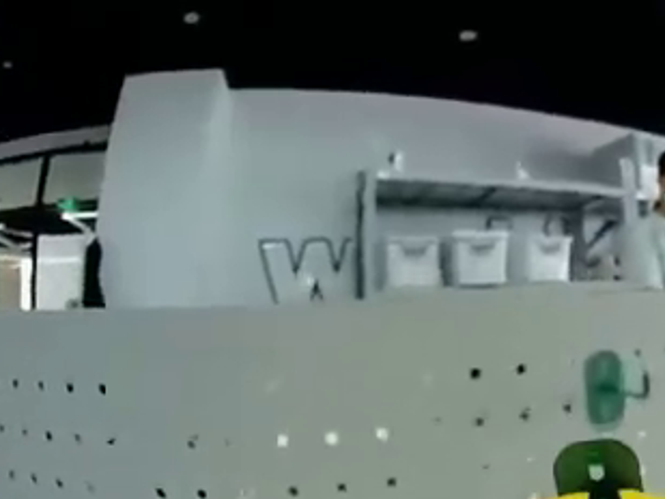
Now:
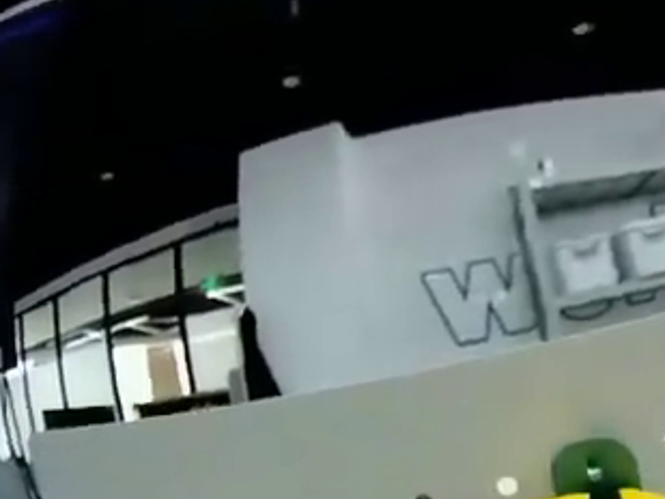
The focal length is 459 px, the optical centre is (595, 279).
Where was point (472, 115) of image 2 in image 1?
[344, 92]
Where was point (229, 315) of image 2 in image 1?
[78, 241]
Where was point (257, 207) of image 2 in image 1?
[128, 135]
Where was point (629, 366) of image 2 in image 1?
[304, 327]
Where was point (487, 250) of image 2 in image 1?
[324, 230]
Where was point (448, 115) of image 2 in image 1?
[323, 87]
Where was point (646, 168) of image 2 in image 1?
[491, 182]
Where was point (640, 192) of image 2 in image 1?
[480, 204]
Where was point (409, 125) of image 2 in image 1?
[285, 89]
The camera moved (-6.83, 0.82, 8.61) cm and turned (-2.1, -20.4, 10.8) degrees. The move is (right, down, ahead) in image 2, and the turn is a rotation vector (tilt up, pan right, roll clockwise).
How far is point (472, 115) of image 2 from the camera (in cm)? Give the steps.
Match in image 1: (344, 92)
Lens distortion: too large to triangulate
Estimated depth ≈ 272.0 cm
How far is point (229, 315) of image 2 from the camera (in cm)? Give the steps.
Match in image 1: (78, 241)
Lens distortion: too large to triangulate
Estimated depth ≈ 260.6 cm
